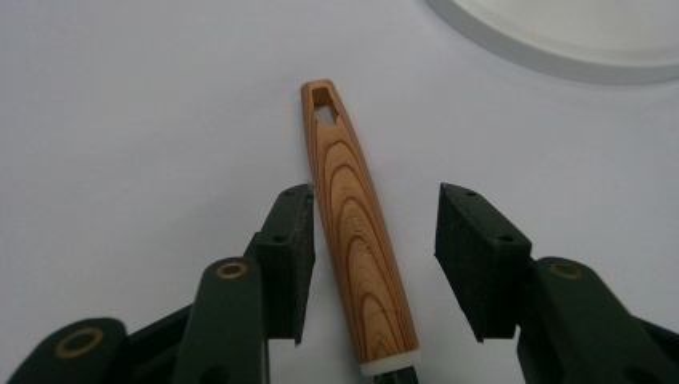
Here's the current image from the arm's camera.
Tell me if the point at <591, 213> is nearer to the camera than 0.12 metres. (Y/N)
N.
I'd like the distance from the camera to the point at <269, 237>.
Approx. 0.074 metres.
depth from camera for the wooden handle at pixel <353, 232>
Approx. 0.120 metres.
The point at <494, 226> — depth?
Approx. 0.077 metres.
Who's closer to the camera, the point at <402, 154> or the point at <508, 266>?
The point at <508, 266>.
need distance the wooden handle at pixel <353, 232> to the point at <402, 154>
Approx. 0.052 metres.
